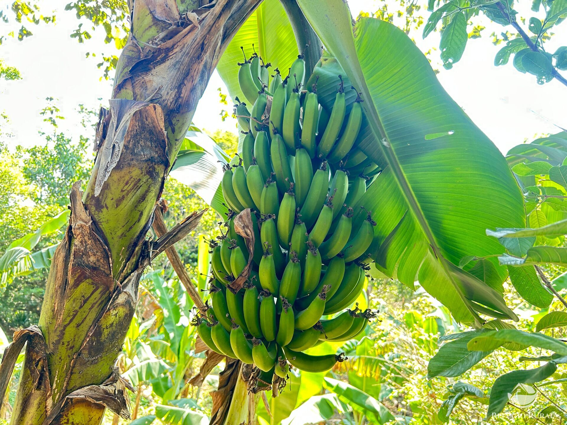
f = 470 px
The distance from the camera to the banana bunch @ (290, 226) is 90 cm.
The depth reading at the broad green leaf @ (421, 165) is 93 cm.
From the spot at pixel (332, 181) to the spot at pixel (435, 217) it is 22 cm.
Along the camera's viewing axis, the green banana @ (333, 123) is 94 cm out.
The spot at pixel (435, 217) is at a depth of 94 cm.
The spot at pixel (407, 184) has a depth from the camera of 95 cm.
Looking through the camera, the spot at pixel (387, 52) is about 91 cm away.
